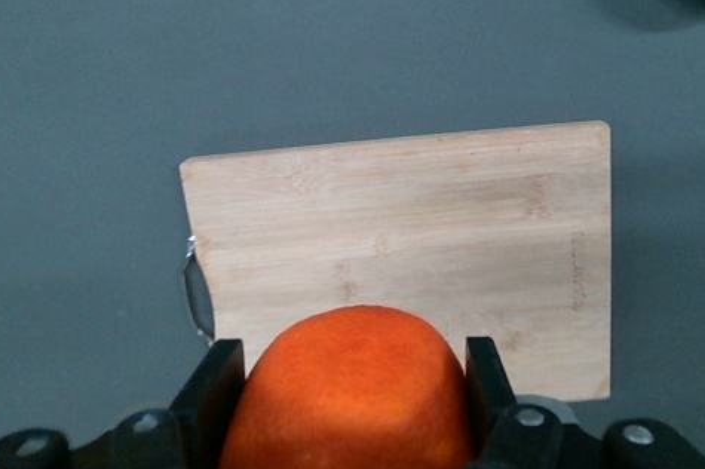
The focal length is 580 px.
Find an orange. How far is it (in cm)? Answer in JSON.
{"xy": [343, 417], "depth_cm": 11.7}
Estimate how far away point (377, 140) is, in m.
0.446
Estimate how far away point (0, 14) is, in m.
0.432
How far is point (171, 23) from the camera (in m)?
0.432
